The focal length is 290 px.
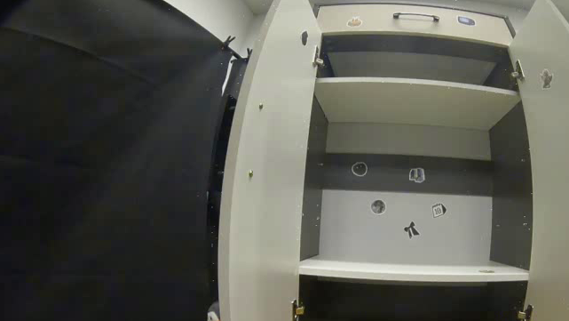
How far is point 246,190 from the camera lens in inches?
11.84

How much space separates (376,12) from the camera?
0.608m

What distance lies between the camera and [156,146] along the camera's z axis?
2.984 ft

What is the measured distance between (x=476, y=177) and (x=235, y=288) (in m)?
0.688

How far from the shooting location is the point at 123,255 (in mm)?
726

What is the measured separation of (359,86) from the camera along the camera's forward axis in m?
0.595

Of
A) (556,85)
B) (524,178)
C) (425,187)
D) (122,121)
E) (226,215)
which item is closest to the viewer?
(226,215)

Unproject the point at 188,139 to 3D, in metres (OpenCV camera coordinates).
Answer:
(-0.364, -0.104, 1.039)

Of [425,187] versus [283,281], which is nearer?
[283,281]

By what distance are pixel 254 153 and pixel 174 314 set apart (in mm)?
833

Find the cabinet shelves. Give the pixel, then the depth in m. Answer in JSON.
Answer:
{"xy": [413, 270], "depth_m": 0.432}

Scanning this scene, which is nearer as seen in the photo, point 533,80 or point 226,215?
point 226,215

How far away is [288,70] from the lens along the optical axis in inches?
17.33

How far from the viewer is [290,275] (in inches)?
16.30

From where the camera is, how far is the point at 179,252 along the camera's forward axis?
0.907 meters

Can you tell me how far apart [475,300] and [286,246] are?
56.5 cm

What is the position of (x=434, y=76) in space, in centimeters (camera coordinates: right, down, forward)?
(40.2, -29.5, 70.5)

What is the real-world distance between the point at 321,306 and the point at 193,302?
0.529 meters
